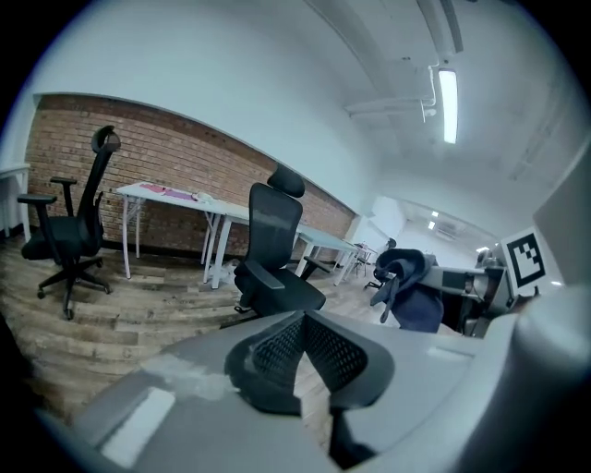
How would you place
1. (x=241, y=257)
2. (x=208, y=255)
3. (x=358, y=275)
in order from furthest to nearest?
(x=358, y=275) → (x=241, y=257) → (x=208, y=255)

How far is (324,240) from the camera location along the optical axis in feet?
5.26

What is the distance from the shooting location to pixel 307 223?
2.31 meters

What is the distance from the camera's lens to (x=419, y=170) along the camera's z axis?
219.0 centimetres

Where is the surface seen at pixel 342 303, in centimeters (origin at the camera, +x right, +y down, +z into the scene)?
(57.7, 84.8, 184.2)

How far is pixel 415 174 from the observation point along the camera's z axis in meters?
2.26

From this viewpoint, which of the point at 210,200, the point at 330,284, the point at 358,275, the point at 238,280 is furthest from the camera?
the point at 358,275

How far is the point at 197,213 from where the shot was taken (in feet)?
4.08

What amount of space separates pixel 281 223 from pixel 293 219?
13.5cm

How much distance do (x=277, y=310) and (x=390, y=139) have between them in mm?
3389

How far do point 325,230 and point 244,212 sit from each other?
1.81 metres

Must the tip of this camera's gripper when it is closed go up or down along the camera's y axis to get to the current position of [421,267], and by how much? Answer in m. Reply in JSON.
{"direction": "up", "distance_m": 0.023}

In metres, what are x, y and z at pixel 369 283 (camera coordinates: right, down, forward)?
(1.549, 0.894, 2.907)

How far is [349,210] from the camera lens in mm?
2956

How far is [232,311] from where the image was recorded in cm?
100.6

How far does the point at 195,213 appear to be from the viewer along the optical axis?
1.23 meters

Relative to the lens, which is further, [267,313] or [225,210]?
[225,210]

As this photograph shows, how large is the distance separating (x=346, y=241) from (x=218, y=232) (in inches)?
102.94

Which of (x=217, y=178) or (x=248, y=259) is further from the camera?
(x=217, y=178)

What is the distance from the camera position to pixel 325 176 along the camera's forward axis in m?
1.98

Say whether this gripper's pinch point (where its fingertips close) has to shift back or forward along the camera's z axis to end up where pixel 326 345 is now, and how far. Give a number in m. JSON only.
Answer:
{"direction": "back", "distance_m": 0.030}

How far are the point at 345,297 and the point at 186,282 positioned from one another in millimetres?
2070

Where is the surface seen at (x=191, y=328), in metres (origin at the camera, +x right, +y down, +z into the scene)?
(-0.733, 0.567, 0.700)

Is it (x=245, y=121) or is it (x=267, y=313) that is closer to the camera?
(x=267, y=313)

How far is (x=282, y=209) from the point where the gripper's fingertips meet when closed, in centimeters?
87.3

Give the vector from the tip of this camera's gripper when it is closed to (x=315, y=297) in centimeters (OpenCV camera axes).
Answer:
(8.6, 30.6, 79.0)

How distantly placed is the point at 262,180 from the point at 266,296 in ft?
4.46
